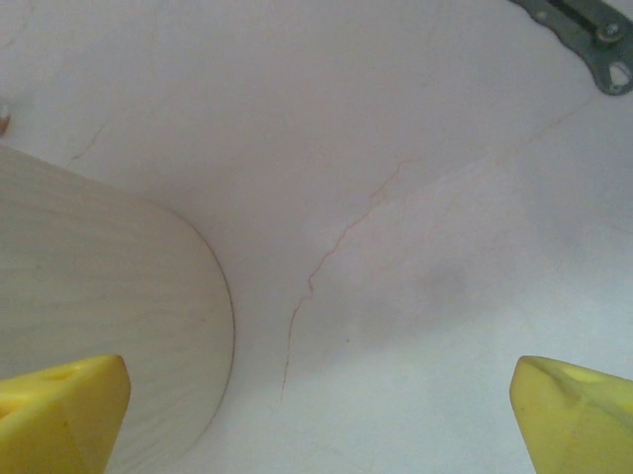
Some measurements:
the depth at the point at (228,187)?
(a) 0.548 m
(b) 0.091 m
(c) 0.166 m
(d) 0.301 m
(d)
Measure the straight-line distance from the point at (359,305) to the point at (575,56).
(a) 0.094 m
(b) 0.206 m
(b)
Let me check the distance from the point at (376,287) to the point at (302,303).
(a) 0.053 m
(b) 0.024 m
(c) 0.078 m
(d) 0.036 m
(a)
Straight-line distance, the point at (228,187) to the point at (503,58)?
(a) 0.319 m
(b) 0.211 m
(b)
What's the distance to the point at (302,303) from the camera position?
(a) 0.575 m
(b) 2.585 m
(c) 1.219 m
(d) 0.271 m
(d)
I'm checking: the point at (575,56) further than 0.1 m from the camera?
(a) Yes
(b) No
(a)
